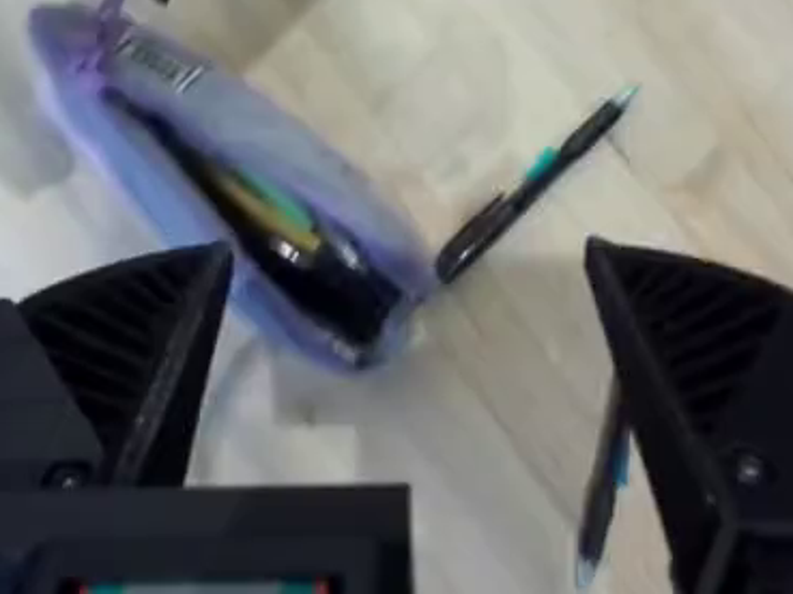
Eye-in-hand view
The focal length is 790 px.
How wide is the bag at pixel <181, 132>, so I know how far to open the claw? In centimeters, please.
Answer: 8 centimeters
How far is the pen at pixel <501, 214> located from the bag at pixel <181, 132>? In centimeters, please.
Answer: 16 centimeters
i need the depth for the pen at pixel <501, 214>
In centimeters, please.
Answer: 39 centimeters
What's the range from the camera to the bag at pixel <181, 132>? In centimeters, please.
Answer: 34 centimeters
